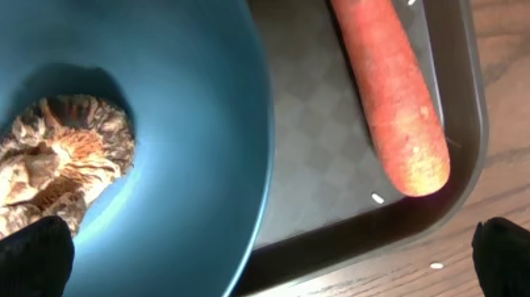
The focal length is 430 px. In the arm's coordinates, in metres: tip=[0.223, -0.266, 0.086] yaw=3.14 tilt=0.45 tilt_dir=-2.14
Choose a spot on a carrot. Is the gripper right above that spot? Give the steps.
Carrot: at (407, 130)
Going straight down, the gripper lands at: (232, 172)
Error right in the image ≈ 0.071 m
Error up in the image ≈ 0.011 m
Image right, in the arm's axes = (cos(yaw), sin(yaw)) = (cos(3.14), sin(3.14)) = (-1.000, 0.002)
Image up, in the arm's axes = (-sin(yaw), cos(yaw)) = (-0.002, -1.000)
Move = error right * image right + error up * image up = 0.071 * (-1.000, 0.002) + 0.011 * (-0.002, -1.000) = (-0.071, -0.011) m
Goal = tip + move = (0.223, -0.266) + (-0.071, -0.011) = (0.152, -0.277) m
Length of the move = sqrt((-0.071)^2 + (-0.011)^2) = 0.072 m
Lined up (within 0.02 m)? 0.072 >= 0.02, so no
